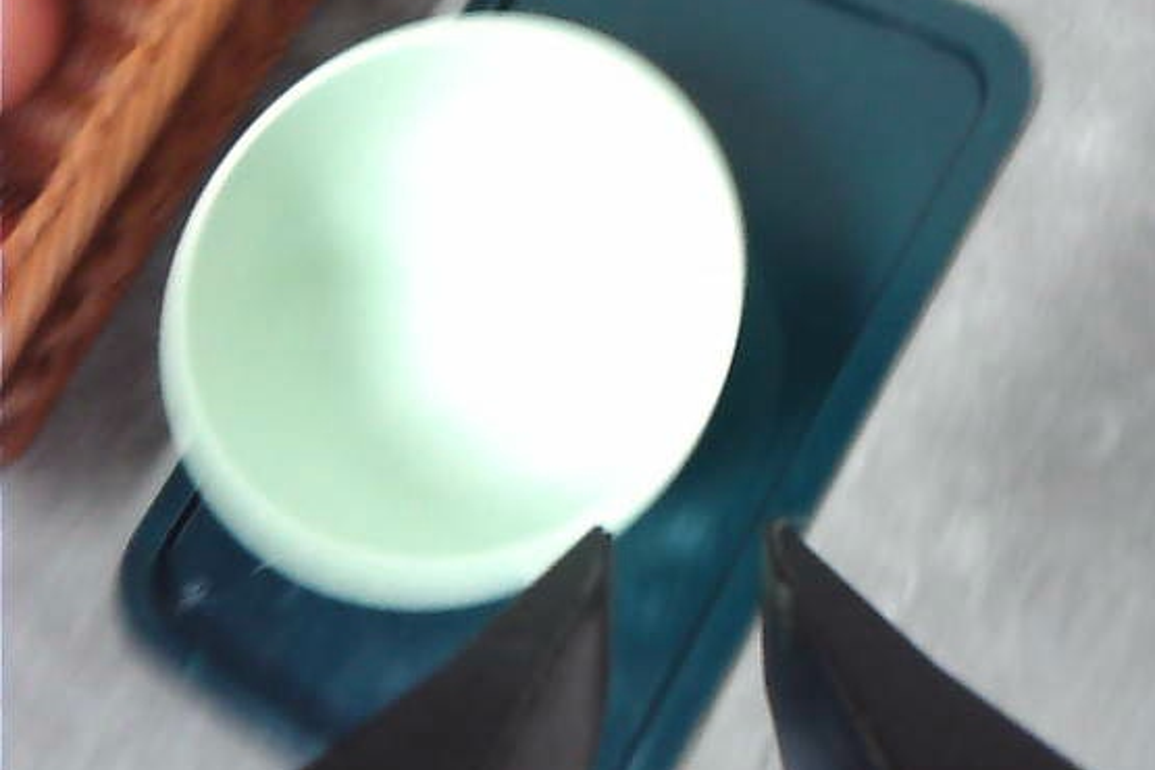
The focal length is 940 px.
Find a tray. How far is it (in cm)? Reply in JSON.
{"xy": [862, 98], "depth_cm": 26.0}
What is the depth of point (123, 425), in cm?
28.2
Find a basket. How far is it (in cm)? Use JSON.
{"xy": [155, 82], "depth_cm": 23.0}
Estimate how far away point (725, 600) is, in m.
0.238
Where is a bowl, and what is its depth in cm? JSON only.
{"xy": [450, 311], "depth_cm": 25.6}
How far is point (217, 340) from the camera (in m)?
0.218
